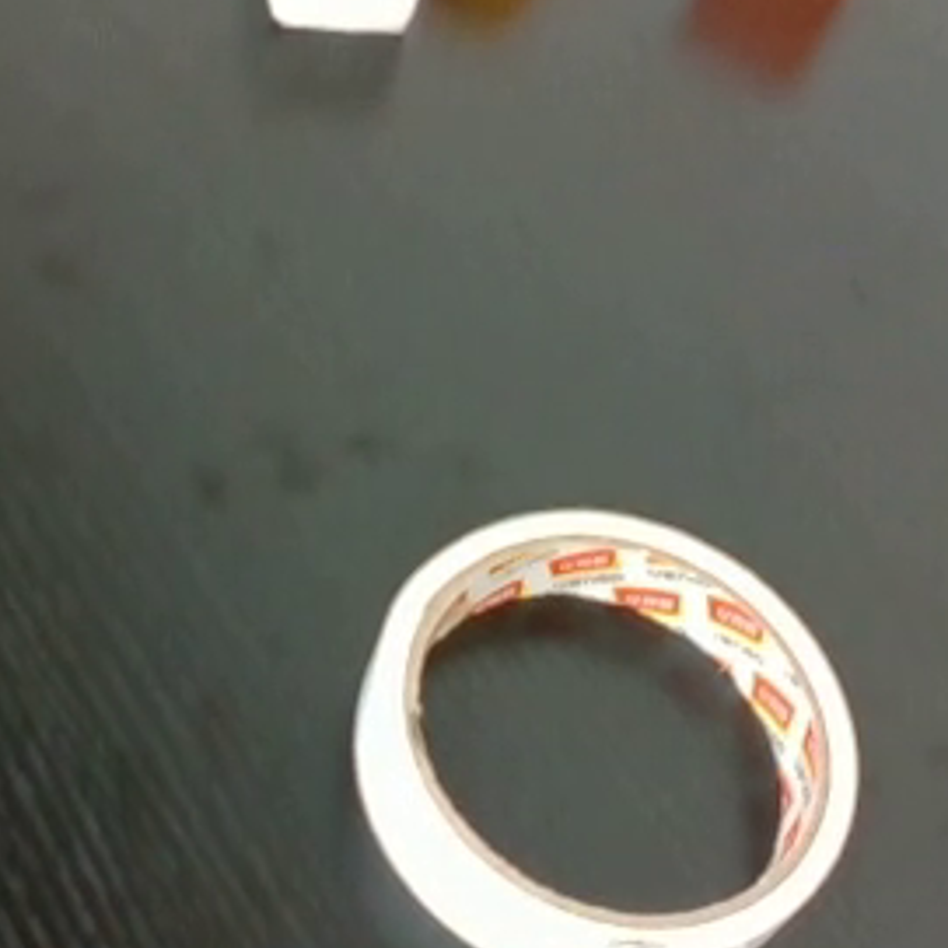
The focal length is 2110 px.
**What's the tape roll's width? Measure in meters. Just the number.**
0.080

